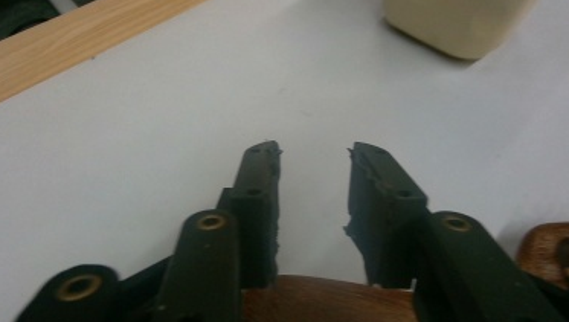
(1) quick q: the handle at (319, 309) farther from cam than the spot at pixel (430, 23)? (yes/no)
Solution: no
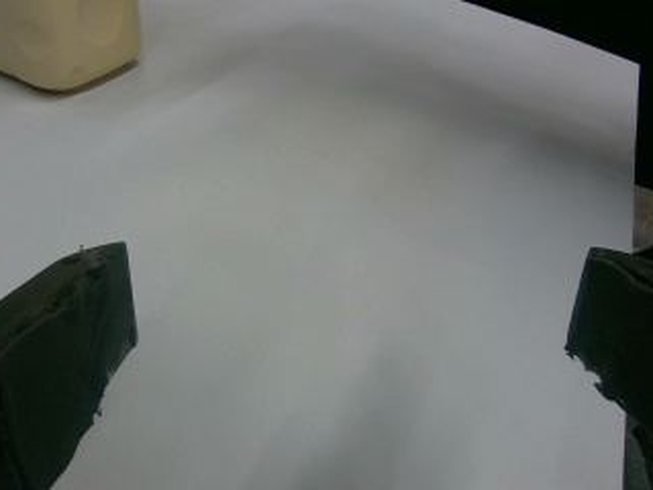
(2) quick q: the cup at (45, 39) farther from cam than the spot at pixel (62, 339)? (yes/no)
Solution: yes
